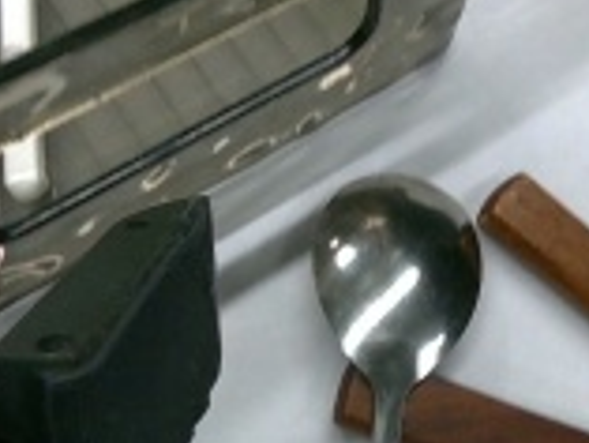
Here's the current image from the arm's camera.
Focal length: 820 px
additional distance the metal spoon located at x=399, y=305 beyond the spot at x=159, y=290 (inches) = 3.3
the spot at x=204, y=302 camera depth (inches) = 3.9
the spot at x=497, y=106 distance from viewpoint (inches) = 7.8
